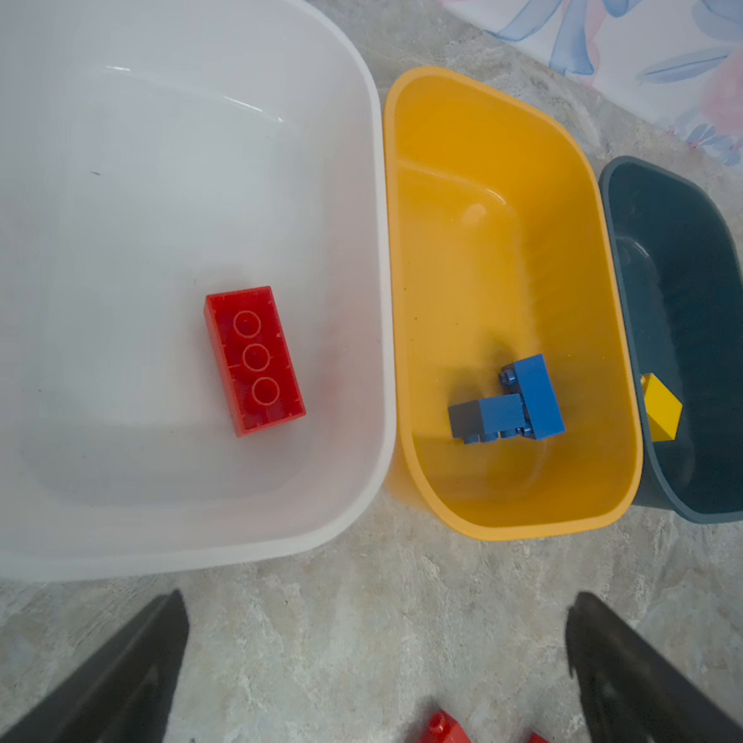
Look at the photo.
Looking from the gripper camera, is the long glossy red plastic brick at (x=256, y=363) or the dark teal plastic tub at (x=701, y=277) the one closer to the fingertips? The long glossy red plastic brick
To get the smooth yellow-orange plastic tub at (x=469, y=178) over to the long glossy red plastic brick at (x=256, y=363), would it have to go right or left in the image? Left
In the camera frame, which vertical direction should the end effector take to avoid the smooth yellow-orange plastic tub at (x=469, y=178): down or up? Down
